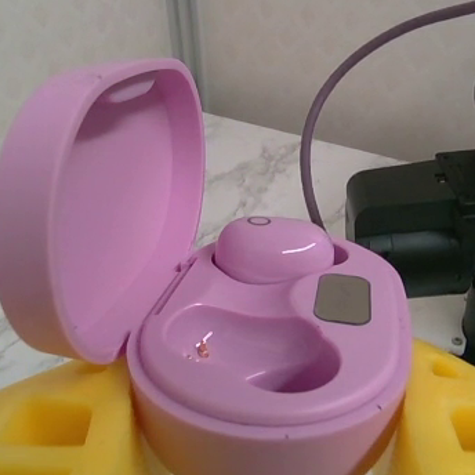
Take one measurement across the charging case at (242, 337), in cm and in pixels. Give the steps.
True span ~ 5.9 cm
Opposite edges: (16, 117), (372, 464)
Span in the image = sqrt((372 - 16)**2 + (464 - 117)**2) = 497 px
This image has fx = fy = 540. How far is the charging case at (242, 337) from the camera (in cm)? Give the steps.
Distance = focal length * true span / span in the image = 540 * 5.9 / 497 = 6.4 cm
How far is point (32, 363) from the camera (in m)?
0.451
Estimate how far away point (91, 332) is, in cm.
7.3
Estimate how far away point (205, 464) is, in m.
0.062
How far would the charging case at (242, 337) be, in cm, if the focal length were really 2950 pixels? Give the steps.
Distance = focal length * true span / span in the image = 2950 * 5.9 / 497 = 35.0 cm
